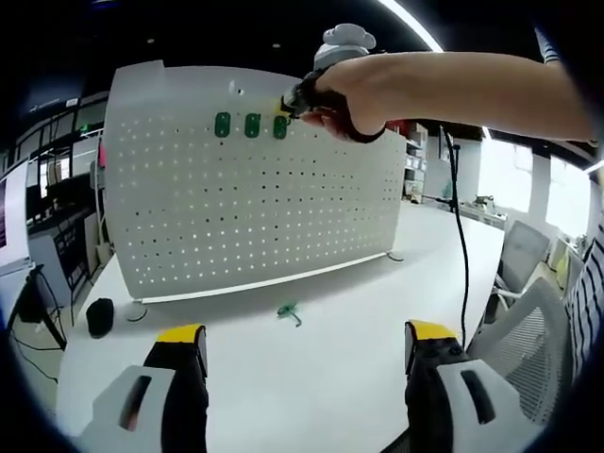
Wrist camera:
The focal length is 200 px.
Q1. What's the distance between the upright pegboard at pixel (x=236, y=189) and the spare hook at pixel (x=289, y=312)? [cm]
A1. 24

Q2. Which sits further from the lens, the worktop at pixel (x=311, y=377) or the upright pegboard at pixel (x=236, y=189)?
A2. upright pegboard

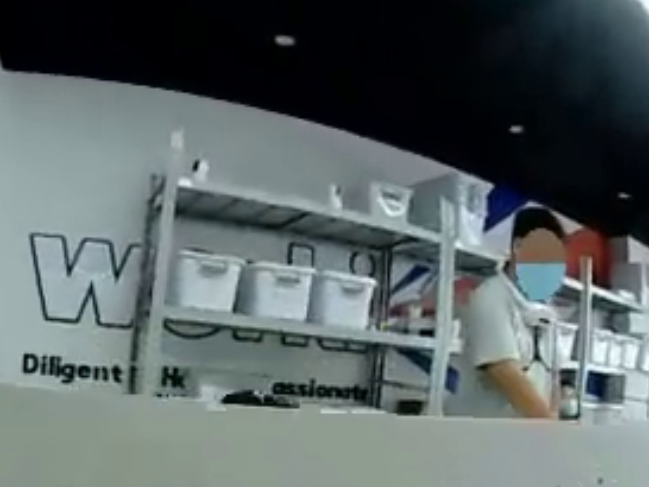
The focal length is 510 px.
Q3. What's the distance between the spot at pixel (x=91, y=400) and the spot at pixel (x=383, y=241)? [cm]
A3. 286

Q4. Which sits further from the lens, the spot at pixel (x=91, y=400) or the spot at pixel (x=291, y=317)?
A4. spot at pixel (x=291, y=317)

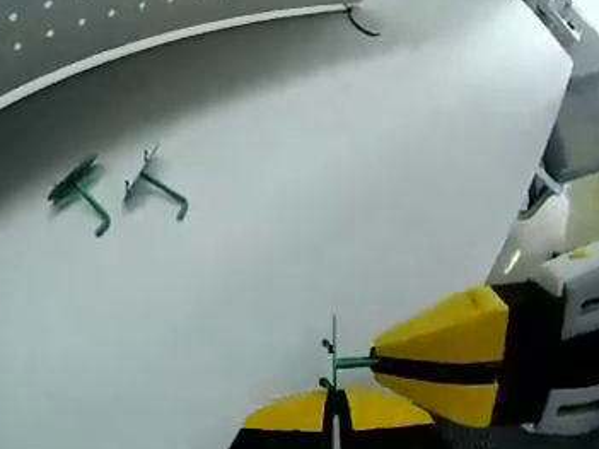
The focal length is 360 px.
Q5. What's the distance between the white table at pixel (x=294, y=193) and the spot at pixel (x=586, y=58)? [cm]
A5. 519

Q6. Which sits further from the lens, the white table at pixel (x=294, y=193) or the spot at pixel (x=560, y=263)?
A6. white table at pixel (x=294, y=193)

